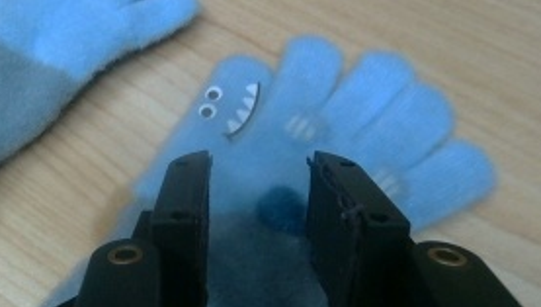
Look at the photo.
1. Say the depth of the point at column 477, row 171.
approx. 0.131 meters
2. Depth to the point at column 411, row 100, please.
approx. 0.136 meters
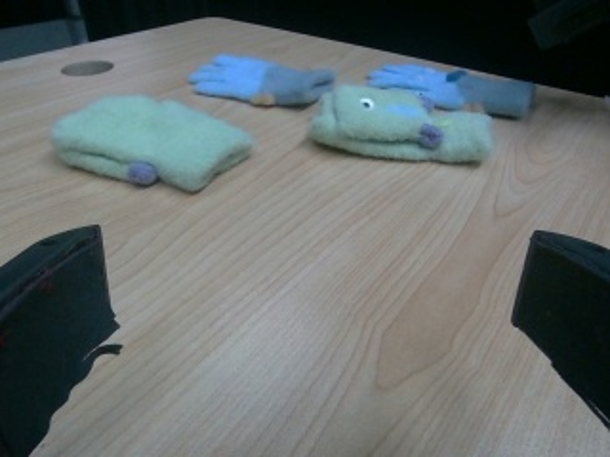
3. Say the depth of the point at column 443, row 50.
approx. 0.493 meters
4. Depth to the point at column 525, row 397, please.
approx. 0.144 meters
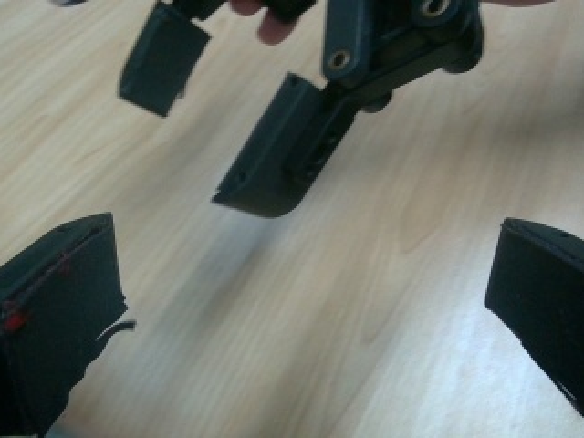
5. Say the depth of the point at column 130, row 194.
approx. 0.258 meters
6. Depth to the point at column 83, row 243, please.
approx. 0.072 meters
